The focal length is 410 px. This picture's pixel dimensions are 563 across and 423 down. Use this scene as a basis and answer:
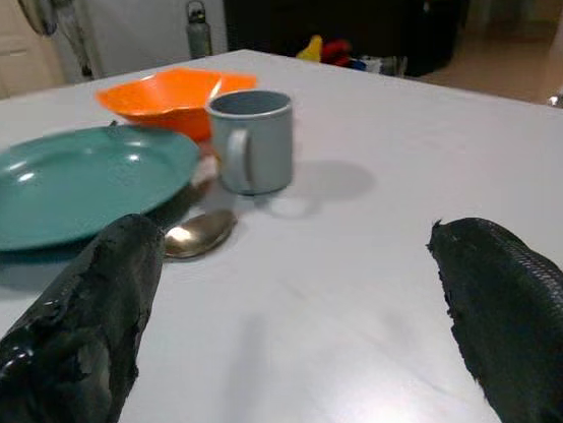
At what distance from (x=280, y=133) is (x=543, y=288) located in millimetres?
301

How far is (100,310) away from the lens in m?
0.067

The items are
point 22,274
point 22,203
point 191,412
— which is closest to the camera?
point 191,412

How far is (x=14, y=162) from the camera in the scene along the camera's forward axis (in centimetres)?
41.3

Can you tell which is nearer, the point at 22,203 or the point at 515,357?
the point at 515,357

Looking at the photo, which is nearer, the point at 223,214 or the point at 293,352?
the point at 293,352

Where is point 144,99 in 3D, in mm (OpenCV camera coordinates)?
(-180, -148, 535)

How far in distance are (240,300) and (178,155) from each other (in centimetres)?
19.2

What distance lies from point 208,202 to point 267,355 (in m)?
0.177

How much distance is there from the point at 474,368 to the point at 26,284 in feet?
0.984

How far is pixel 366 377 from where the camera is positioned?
222 mm

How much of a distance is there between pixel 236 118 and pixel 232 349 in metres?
0.187

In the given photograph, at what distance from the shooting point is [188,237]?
0.999ft

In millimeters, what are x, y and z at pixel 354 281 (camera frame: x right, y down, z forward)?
(49, 47, 284)

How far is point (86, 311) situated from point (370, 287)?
0.235m

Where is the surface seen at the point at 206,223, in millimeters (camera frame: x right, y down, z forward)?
(-58, 9, 320)

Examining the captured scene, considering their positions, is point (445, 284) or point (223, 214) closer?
point (445, 284)

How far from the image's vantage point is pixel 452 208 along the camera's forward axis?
359 mm

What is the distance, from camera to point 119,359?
0.073 metres

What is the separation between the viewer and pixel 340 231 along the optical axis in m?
0.333

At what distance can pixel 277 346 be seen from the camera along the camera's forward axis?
0.787 feet

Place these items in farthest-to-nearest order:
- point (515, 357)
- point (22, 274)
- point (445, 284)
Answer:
point (22, 274), point (445, 284), point (515, 357)

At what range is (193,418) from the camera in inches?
8.05
